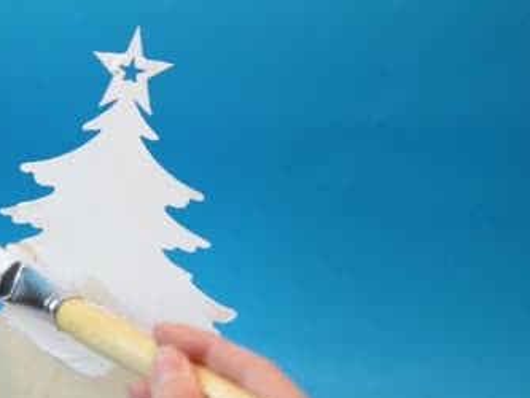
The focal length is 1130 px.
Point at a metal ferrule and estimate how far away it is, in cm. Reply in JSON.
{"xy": [29, 290], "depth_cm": 49.4}
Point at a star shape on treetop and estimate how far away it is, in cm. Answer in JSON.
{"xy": [131, 74], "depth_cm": 51.6}
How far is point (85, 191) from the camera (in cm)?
51.7
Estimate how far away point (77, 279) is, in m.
0.518
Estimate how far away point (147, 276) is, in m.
0.514
